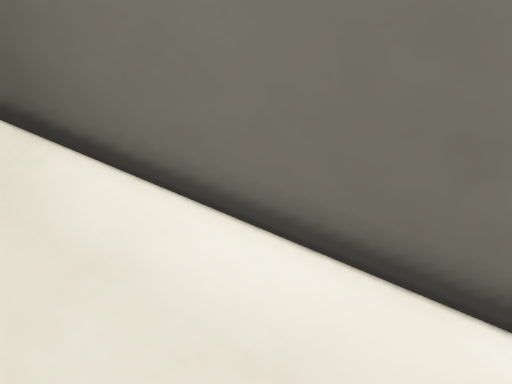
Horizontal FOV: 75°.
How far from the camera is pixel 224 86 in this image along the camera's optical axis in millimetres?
248

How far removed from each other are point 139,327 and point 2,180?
0.862ft

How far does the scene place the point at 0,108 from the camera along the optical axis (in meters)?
0.506

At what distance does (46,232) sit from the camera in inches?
12.83

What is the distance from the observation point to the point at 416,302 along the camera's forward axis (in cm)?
25.6

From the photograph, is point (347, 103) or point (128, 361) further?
point (128, 361)

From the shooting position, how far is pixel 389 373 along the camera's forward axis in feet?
0.737

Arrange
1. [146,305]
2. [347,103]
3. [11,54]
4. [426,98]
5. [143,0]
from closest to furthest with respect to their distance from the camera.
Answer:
1. [426,98]
2. [347,103]
3. [143,0]
4. [146,305]
5. [11,54]

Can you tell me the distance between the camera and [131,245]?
12.16 inches

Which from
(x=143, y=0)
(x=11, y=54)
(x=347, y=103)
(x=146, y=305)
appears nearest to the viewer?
(x=347, y=103)

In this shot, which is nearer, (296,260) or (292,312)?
(292,312)

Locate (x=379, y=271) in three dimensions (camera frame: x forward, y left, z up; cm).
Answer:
(30.7, -11.3, -7.3)

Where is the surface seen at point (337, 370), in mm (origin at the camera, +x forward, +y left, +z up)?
(228, -55, -122)

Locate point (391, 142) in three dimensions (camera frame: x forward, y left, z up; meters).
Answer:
(0.210, -0.085, 0.031)

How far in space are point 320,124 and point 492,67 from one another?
9.9 cm

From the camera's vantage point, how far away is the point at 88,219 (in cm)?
33.4

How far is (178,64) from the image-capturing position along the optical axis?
25.7cm

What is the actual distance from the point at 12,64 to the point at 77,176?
157mm

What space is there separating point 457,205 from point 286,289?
0.451 feet

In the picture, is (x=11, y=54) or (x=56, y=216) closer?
(x=56, y=216)

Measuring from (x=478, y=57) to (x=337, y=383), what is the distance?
0.207 metres

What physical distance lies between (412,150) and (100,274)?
0.264m

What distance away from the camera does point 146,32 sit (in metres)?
0.251
